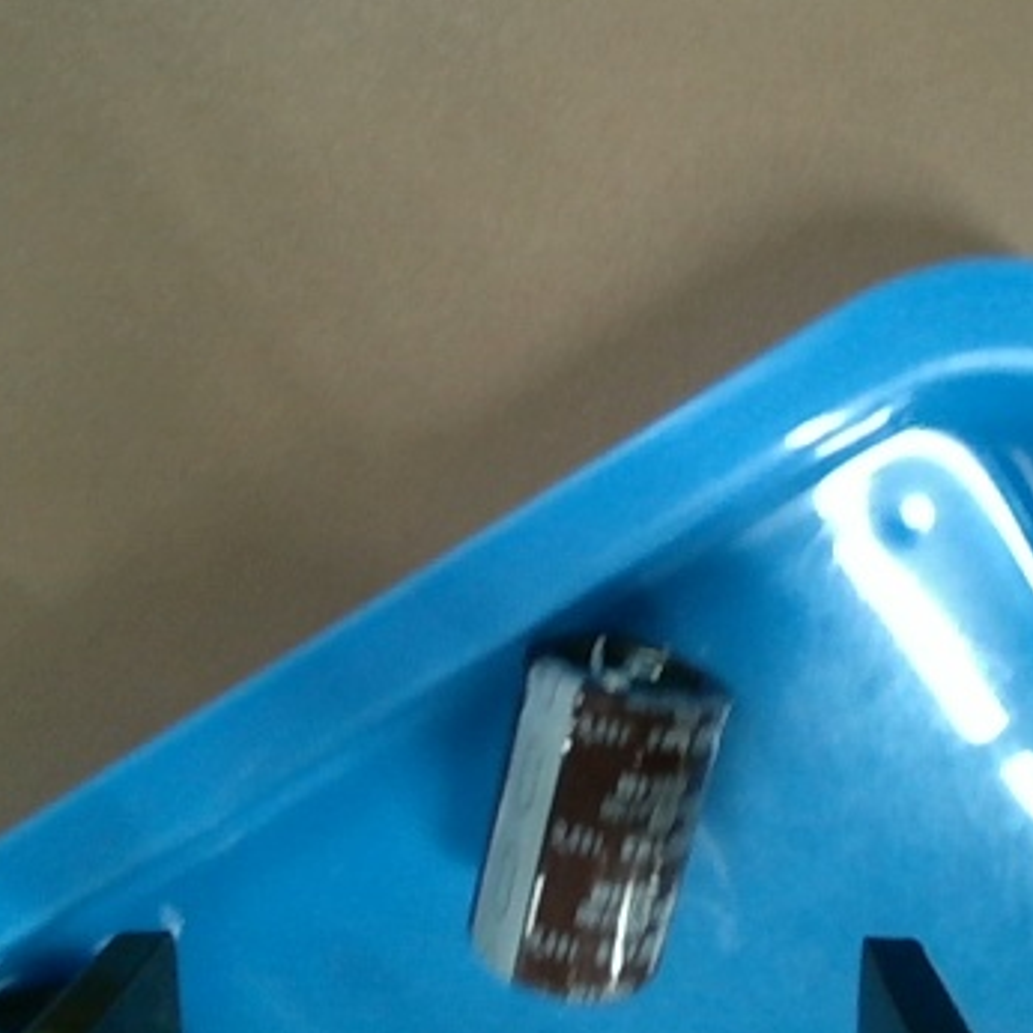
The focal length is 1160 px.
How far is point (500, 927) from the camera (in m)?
0.161
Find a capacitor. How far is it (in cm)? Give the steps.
Location: (619, 723)
Endpoints: (502, 792), (689, 843)
Span in pixels = √((689 − 502)² + (843 − 792)²) = 194 px
Real span ≈ 2.7 cm
Distance from the camera = focal length × real span / span in pixels = 1160 × 2.7 / 194 = 16.1 cm
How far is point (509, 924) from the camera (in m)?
0.160
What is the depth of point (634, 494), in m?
0.143
